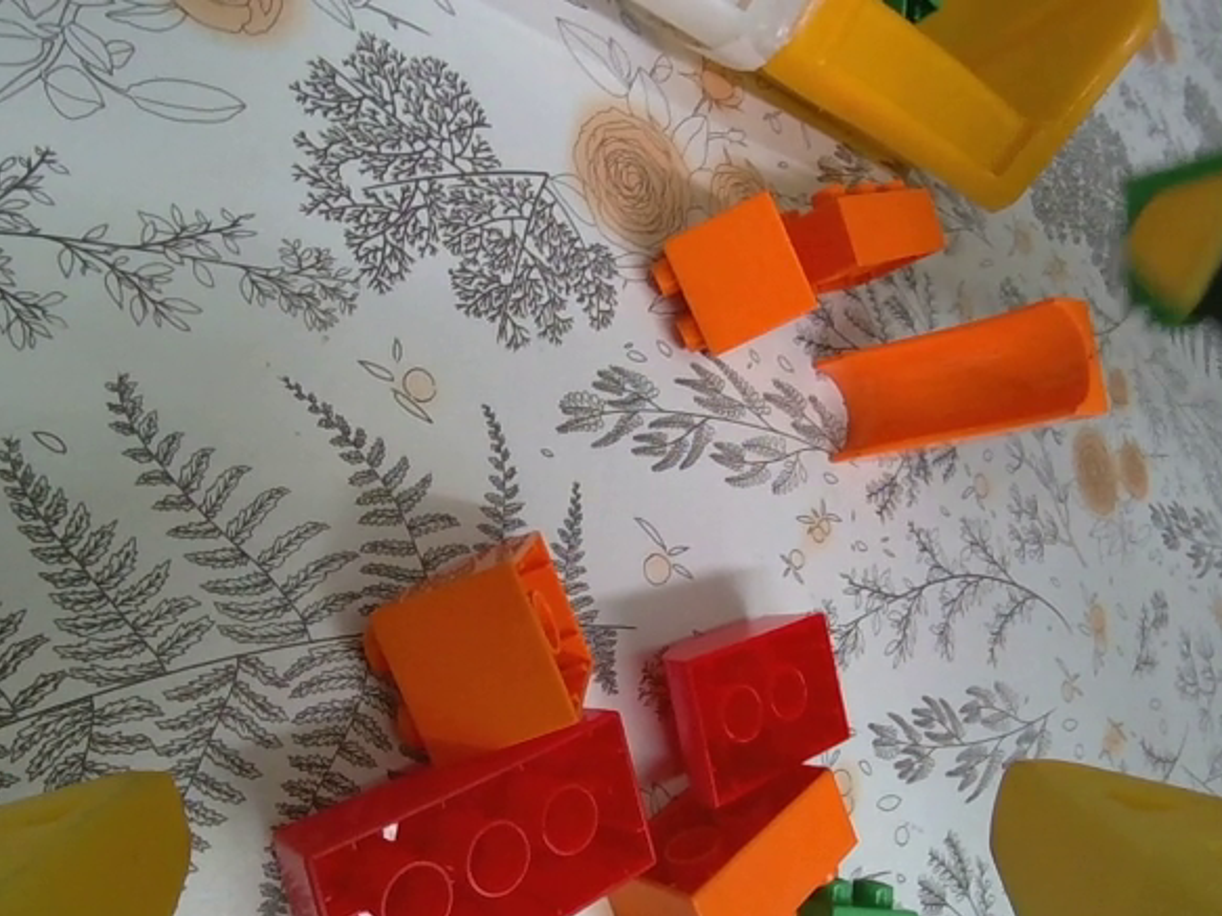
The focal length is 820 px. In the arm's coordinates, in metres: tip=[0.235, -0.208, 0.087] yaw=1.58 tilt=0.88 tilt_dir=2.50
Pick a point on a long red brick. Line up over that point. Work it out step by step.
Long red brick: at (462, 862)
Going straight down, the gripper lands at: (351, 758)
Gap right in the image ≈ 0.012 m
Gap up in the image ≈ -0.016 m
Image right, in the arm's axes = (cos(yaw), sin(yaw)) = (cos(1.58), sin(1.58)) = (-0.009, 1.000)
Image up, in the arm's axes = (-sin(yaw), cos(yaw)) = (-1.000, -0.009)
Move = gap right * image right + gap up * image up = 0.012 * (-0.009, 1.000) + (-0.016) * (-1.000, -0.009) = (0.016, 0.012) m
New position = tip + move = (0.235, -0.208) + (0.016, 0.012) = (0.251, -0.196) m
Length of the move = sqrt(0.016^2 + 0.012^2) = 0.02000 m
Lined up already (within 0.02 m)? 0.02000 >= 0.02, so no
